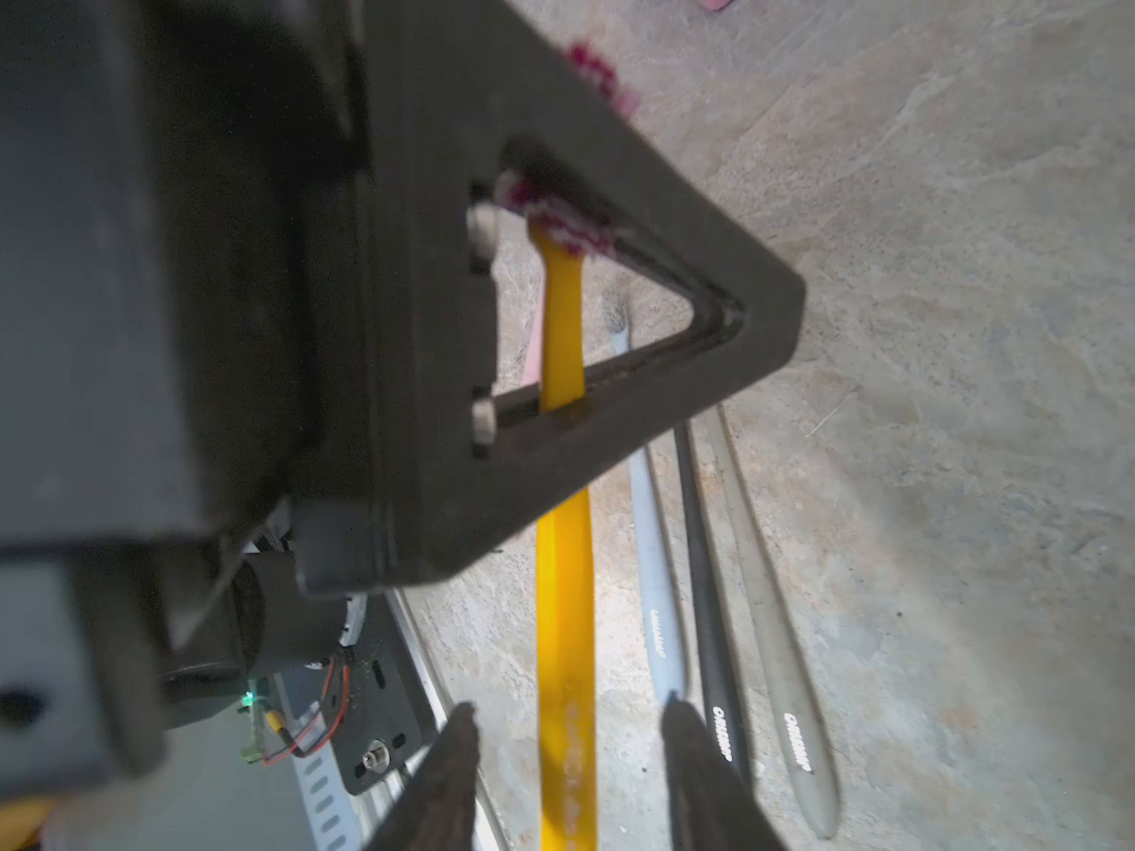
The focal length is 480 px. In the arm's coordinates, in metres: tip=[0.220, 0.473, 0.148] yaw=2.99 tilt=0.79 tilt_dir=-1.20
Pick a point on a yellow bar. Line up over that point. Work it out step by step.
Yellow bar: pixel (575, 746)
Spot straight below the gripper: (573, 723)
Gap right in the image ~ 0.006 m
Gap up in the image ~ 0.000 m
Image right, in the arm's axes = (cos(yaw), sin(yaw)) = (cos(2.99), sin(2.99)) = (-0.989, 0.151)
Image up, in the arm's axes = (-sin(yaw), cos(yaw)) = (-0.151, -0.989)
Move = gap right * image right + gap up * image up = 0.006 * (-0.989, 0.151) + 0.000 * (-0.151, -0.989) = (-0.006, 0.001) m
Goal = tip + move = (0.220, 0.473) + (-0.006, 0.001) = (0.214, 0.474) m
Distance to move = sqrt((-0.006)**2 + 0.001**2) = 0.006 m
Lined up already (within 0.02 m)? 0.006 < 0.02, so yes
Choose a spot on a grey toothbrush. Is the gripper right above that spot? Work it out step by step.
Grey toothbrush: pixel (656, 571)
Spot straight below the gripper: (573, 723)
Gap right in the image ~ -0.022 m (as if seen from straight overhead; perspective puts the point's pixel right of the landing spot)
Gap up in the image ~ 0.023 m
Image right, in the arm's axes = (cos(yaw), sin(yaw)) = (cos(2.99), sin(2.99)) = (-0.989, 0.151)
Image up, in the arm's axes = (-sin(yaw), cos(yaw)) = (-0.151, -0.989)
Move = gap right * image right + gap up * image up = -0.022 * (-0.989, 0.151) + 0.023 * (-0.151, -0.989) = (0.018, -0.026) m
Goal = tip + move = (0.220, 0.473) + (0.018, -0.026) = (0.238, 0.447) m
Distance to move = sqrt(0.018**2 + (-0.026)**2) = 0.032 m
Lined up (within 0.02 m)? 0.032 >= 0.02, so no
